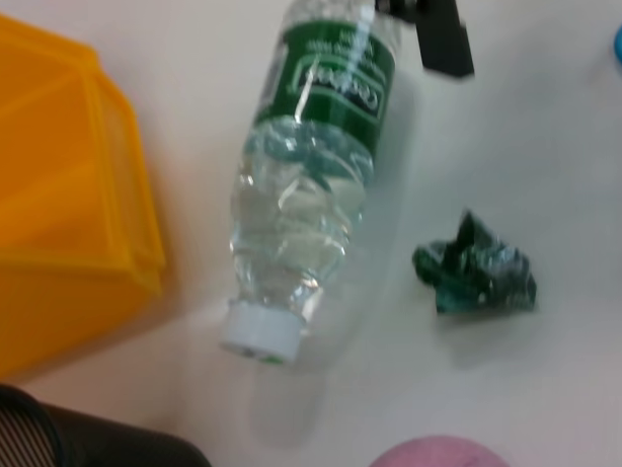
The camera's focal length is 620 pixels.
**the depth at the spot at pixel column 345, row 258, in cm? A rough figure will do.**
Maybe 29 centimeters.

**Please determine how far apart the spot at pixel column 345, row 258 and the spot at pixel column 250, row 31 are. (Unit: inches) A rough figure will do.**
It comes to 7 inches.

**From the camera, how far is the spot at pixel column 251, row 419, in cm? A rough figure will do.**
It's 27 centimeters away.

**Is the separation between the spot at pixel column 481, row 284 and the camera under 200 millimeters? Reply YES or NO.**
NO

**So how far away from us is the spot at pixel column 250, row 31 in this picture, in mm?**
Depth: 380 millimeters.

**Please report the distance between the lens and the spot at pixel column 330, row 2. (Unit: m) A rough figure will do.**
Its depth is about 0.29 meters.

